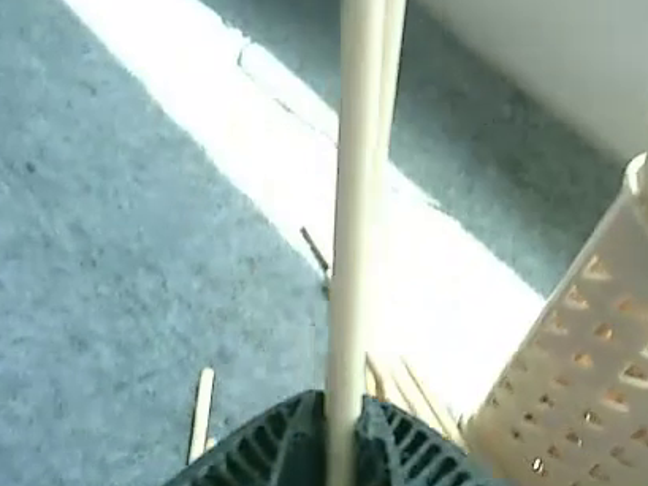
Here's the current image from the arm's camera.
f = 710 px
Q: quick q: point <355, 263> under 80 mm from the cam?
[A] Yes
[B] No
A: B
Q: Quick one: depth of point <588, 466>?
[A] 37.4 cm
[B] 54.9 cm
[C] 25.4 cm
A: C
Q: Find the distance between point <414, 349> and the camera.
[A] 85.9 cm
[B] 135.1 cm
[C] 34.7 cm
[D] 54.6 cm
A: C
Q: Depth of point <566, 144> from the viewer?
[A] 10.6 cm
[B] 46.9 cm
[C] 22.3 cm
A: B
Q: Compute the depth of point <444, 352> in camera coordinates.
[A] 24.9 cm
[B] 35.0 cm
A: B
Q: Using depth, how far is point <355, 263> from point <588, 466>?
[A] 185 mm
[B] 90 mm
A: A
